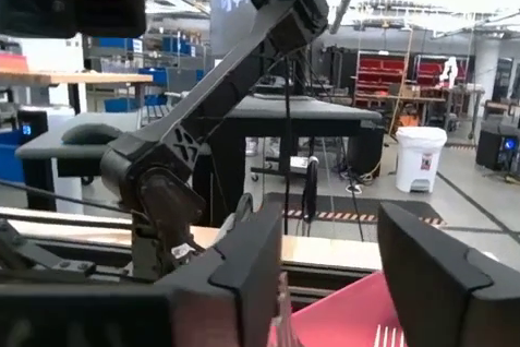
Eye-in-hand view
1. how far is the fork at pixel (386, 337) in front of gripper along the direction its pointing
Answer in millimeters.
132 mm forward.
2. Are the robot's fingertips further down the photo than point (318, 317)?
No.
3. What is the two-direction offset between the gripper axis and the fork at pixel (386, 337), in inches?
2.6 in to the right, then 7.7 in down.
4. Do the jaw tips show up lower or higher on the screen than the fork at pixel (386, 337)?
Higher.
